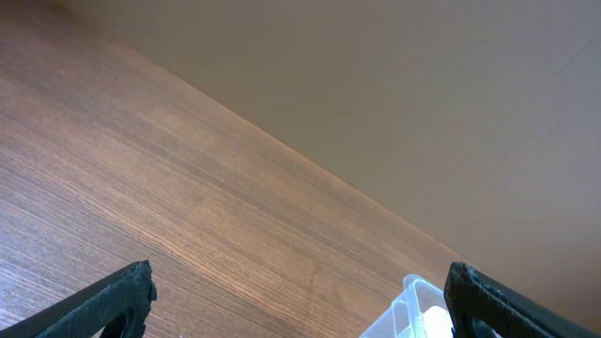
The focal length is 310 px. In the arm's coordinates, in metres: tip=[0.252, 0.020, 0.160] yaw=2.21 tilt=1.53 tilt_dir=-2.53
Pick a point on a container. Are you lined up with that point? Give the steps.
Container: pixel (416, 318)
Where the gripper would land if it went straight down: below the picture
Gap right in the picture ~ 0.158 m
Gap up in the picture ~ 0.090 m
Picture right, in the arm's axes = (cos(yaw), sin(yaw)) = (cos(2.21), sin(2.21)) = (-0.597, 0.803)
Picture up, in the arm's axes = (-sin(yaw), cos(yaw)) = (-0.803, -0.597)
Move = gap right * picture right + gap up * picture up = 0.158 * (-0.597, 0.803) + 0.090 * (-0.803, -0.597) = (-0.167, 0.073) m
Goal = tip + move = (0.252, 0.020) + (-0.167, 0.073) = (0.085, 0.093) m
Length of the move = sqrt((-0.167)**2 + 0.073**2) = 0.182 m
Lined up (within 0.02 m)? 0.182 >= 0.02, so no
